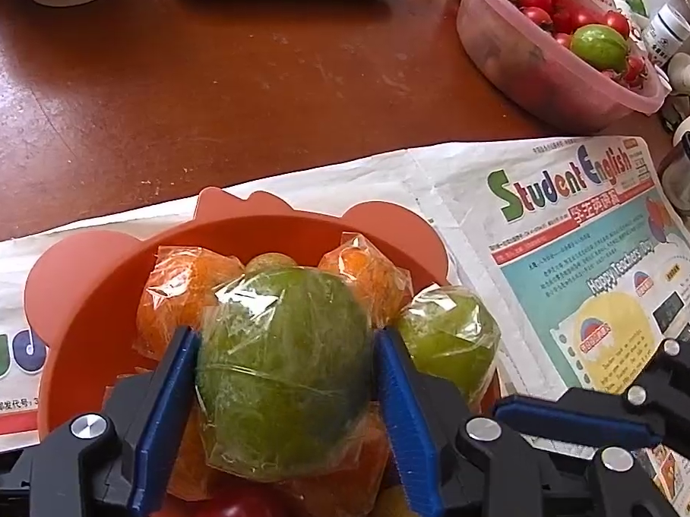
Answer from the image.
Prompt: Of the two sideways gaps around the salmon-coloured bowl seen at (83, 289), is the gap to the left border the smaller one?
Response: yes

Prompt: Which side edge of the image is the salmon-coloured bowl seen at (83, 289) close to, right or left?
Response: left

